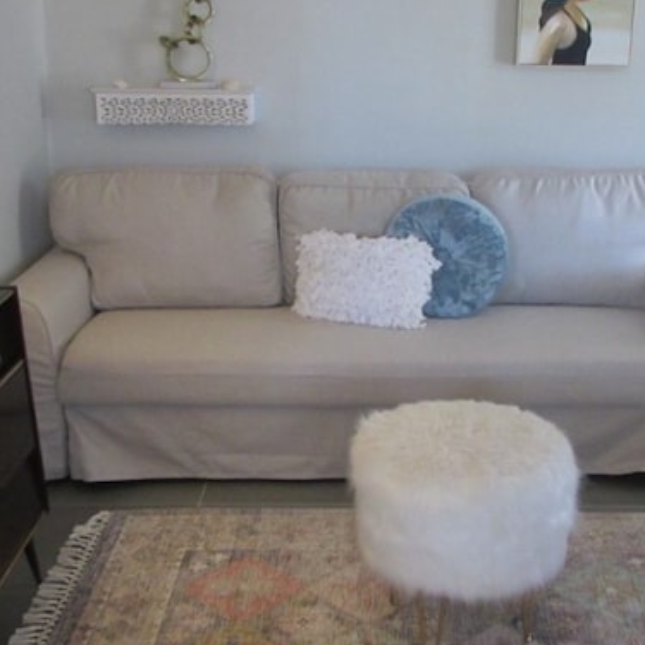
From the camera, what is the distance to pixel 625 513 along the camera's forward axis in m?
2.96

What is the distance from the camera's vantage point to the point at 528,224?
3.50m

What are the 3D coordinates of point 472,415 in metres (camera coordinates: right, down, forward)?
(0.37, 0.23, 2.44)

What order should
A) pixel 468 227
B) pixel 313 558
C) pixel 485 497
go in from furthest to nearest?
pixel 468 227
pixel 313 558
pixel 485 497

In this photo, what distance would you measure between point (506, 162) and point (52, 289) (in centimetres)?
182

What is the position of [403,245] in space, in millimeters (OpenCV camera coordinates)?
(276, -263, 3334)

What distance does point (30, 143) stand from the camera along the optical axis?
372cm

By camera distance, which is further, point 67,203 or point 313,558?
point 67,203

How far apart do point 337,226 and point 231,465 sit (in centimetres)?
93

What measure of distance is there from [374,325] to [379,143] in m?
0.96

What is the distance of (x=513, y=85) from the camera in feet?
12.5

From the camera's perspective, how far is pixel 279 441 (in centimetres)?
314

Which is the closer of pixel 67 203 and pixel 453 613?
pixel 453 613

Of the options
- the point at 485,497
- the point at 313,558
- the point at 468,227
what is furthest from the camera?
the point at 468,227

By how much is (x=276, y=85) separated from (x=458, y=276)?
1111 mm

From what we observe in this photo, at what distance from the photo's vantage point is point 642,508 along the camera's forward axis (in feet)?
9.83

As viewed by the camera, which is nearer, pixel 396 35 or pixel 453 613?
pixel 453 613

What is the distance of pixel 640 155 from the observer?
3880 mm

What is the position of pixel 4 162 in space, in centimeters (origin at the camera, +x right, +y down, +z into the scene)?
(-110, -55, 346)

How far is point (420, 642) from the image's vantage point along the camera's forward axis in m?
2.35

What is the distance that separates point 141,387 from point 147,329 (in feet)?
0.90

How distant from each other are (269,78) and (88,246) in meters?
0.97

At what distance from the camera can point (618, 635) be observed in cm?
239
